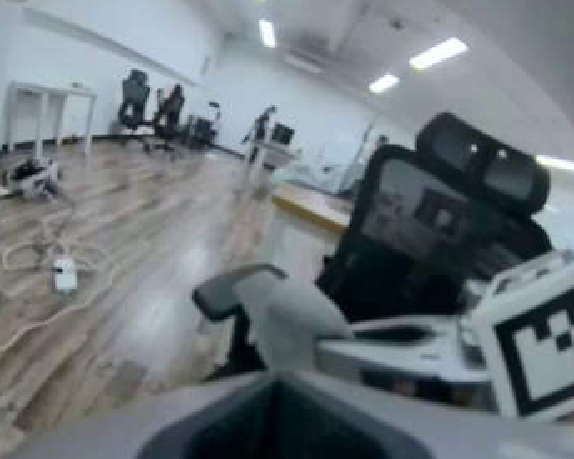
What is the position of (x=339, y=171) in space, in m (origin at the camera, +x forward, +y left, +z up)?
(1.163, -0.247, 0.276)

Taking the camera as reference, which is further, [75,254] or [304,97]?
[304,97]

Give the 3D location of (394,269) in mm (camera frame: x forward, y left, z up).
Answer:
(596, -269, -97)

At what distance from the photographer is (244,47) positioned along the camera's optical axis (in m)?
5.524

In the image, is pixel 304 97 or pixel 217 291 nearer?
pixel 217 291

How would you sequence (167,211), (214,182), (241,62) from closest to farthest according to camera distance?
(167,211) < (214,182) < (241,62)

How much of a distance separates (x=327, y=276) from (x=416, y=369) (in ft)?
1.718

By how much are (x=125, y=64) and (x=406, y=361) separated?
464.2cm

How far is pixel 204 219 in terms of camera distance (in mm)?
2188

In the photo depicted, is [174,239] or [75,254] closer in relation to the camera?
[75,254]

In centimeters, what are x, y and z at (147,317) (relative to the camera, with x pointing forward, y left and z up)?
(99.7, 63.1, -39.5)

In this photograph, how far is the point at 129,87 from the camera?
10.303 ft

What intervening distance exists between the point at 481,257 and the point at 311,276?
1572 mm

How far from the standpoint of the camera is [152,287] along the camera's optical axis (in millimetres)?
1180

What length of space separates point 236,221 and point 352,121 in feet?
15.691

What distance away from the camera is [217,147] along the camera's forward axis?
5.966 metres

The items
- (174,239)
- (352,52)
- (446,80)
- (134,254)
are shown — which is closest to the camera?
(134,254)

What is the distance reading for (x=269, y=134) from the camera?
533.2 cm

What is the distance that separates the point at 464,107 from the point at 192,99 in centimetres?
605.9

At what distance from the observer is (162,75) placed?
13.484 ft

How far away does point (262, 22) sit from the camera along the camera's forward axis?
4.152 meters

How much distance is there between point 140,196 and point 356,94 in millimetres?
5566

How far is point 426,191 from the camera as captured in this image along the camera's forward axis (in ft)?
1.955
